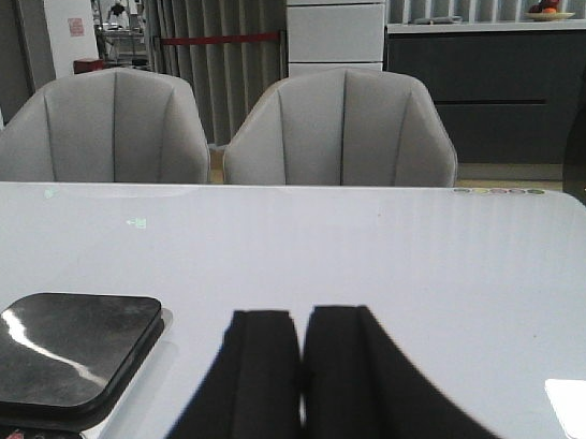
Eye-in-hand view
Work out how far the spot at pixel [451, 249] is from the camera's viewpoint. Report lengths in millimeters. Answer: Approx. 647 mm
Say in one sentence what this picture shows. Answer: A white table with a dark, rounded-corner flat object on its left side, two light grey upholstered chairs behind it, and dark gripper fingers at the bottom of the view.
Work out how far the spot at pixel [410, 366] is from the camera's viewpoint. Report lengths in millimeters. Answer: Approx. 93 mm
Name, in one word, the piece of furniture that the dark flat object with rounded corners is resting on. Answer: Table
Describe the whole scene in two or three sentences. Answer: A mostly empty white tabletop fills the foreground, with a black, rounded-corner flat object at the left and blurry dark gripper fingers at the bottom centre. Two light grey padded chairs stand at the far side of the table. Behind them are a grey ribbed surface with a red strip across it, white panels, and a dark cabinet with a few items on top.
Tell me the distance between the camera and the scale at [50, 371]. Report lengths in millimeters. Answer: Approx. 383 mm
